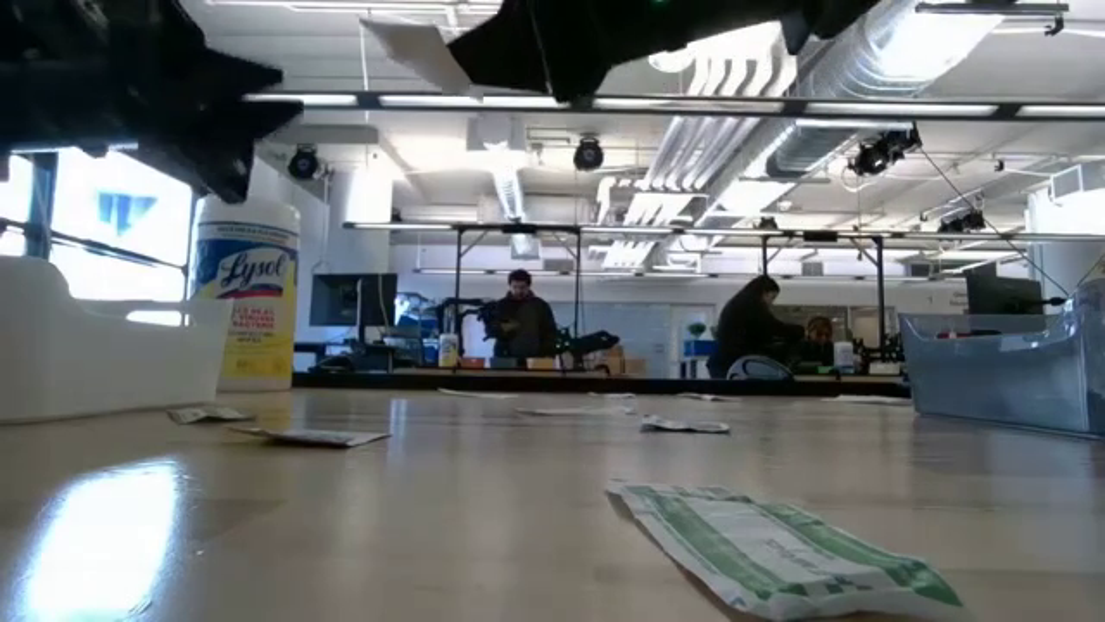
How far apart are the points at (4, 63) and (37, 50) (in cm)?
3.6
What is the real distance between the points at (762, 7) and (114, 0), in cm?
40.1
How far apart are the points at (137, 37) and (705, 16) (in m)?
0.317
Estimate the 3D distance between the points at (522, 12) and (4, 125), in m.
0.334
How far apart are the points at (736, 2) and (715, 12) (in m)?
0.011
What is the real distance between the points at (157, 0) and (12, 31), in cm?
8.8
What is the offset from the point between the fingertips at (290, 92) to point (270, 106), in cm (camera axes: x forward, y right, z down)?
1.5, -2.1, 0.4
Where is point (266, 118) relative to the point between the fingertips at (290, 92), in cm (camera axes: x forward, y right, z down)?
1.1, -2.1, 1.3
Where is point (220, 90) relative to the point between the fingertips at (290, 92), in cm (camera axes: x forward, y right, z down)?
-2.6, -3.1, 0.9
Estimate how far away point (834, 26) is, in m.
0.336
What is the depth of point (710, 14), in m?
0.293
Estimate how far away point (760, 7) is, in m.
0.294
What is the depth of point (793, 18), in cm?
29.6
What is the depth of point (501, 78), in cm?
31.4
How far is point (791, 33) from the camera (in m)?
0.304
